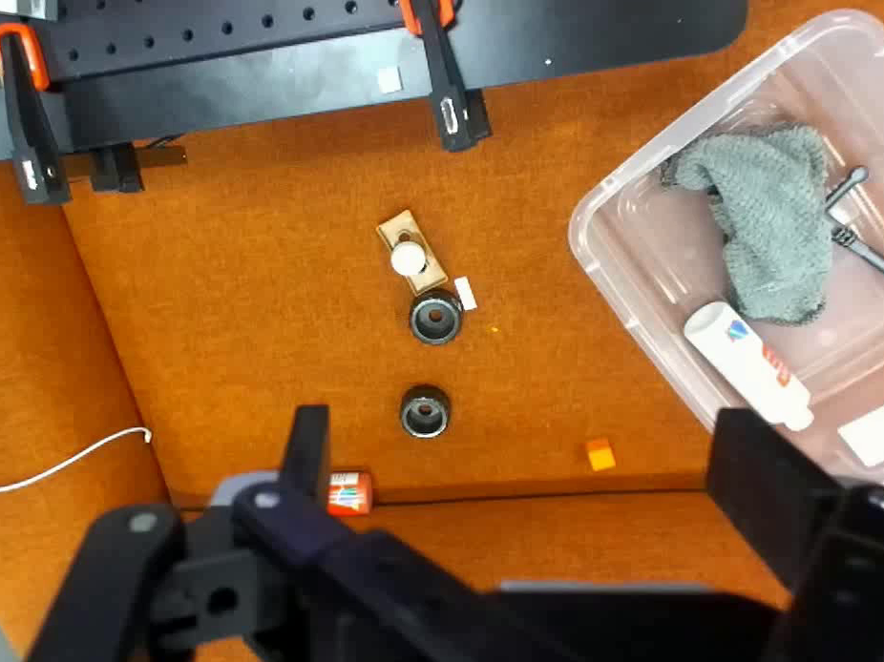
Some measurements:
Q1. Looking at this photo, is the white bottle at (742,362) or the orange cube at (599,456) farther from where the picture was taken? Reply in plain English.
A1. The more distant is the orange cube.

Q2. Check whether the white bottle at (742,362) measures more than 2.6 cm from side to side. Return a boolean.
A2. True

Q3. How far is the grey cloth at (768,218) from me, looking through this camera, in centimetres? Reply in plain English.
A3. About 65.5 cm.

